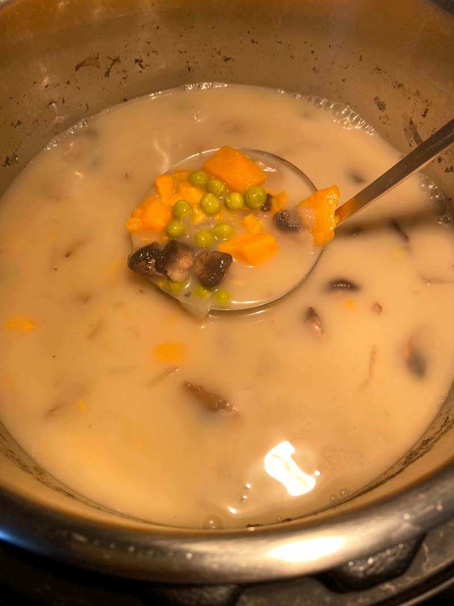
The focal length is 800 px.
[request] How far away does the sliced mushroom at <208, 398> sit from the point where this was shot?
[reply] 367 millimetres.
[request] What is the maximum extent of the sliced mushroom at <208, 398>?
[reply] 26 millimetres.
